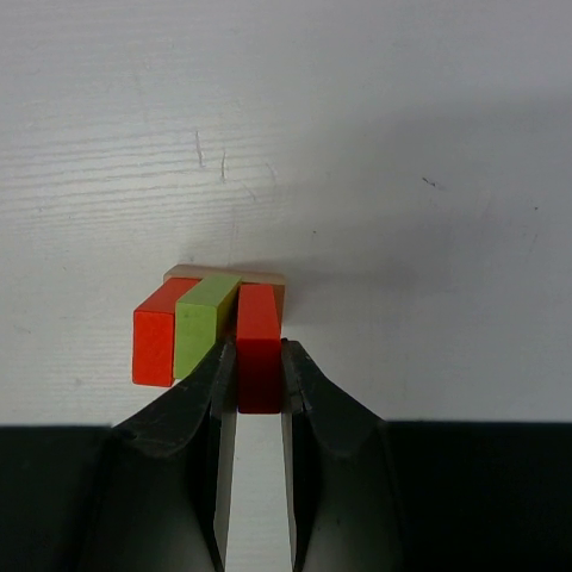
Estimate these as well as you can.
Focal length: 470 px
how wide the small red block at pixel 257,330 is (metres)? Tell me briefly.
0.012 metres or so.
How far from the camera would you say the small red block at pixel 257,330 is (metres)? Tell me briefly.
I'd estimate 0.141 metres.
